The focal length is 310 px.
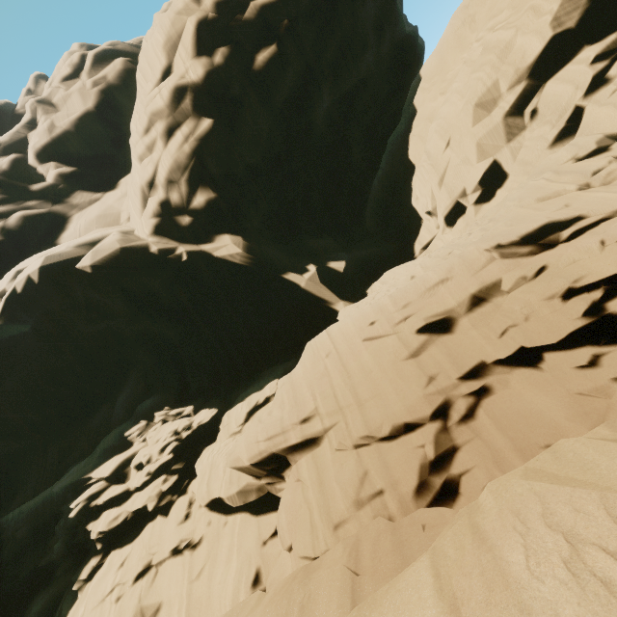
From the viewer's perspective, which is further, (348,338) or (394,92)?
(394,92)

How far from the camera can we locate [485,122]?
13.4 m

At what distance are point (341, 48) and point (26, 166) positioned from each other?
3656 cm

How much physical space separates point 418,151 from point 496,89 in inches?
220

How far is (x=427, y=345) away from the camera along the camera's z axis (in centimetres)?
1027

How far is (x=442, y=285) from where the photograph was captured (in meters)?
10.5

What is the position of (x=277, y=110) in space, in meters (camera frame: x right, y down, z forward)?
(-2.39, -15.09, 23.50)

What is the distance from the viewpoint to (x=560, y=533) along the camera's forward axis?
1.91 m

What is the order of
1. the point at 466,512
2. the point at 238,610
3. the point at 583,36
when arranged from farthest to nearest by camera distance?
the point at 583,36 → the point at 238,610 → the point at 466,512

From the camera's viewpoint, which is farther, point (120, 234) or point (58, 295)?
point (120, 234)

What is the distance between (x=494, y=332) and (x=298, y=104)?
72.2 feet

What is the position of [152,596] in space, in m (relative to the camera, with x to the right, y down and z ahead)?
(-5.78, 10.68, 11.45)

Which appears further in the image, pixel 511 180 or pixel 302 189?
pixel 302 189

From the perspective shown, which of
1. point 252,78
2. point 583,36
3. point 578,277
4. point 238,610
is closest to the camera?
point 238,610

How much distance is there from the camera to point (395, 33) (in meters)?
26.7

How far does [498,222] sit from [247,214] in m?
16.6

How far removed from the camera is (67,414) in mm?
21312

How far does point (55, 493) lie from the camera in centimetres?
1680

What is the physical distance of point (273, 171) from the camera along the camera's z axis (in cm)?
2364

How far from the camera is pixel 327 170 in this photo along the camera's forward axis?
25.1 m

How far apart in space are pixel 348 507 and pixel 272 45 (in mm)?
27720

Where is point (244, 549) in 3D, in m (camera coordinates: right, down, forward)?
(-2.30, 8.63, 11.07)

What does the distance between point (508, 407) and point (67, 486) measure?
2040cm
